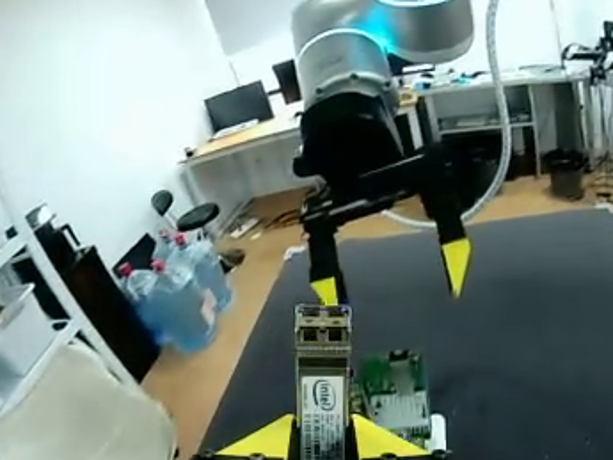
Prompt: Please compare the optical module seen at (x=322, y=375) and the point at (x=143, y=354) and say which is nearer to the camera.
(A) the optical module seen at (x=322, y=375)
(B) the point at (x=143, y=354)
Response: (A)

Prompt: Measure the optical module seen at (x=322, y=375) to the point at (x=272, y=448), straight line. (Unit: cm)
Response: 2.6 cm.

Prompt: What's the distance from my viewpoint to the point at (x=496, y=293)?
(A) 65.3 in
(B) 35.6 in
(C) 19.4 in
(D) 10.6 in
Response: (C)

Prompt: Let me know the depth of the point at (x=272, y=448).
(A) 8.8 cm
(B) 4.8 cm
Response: (A)

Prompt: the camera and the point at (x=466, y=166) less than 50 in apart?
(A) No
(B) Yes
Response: (A)

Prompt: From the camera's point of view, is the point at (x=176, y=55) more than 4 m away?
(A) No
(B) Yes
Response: (A)

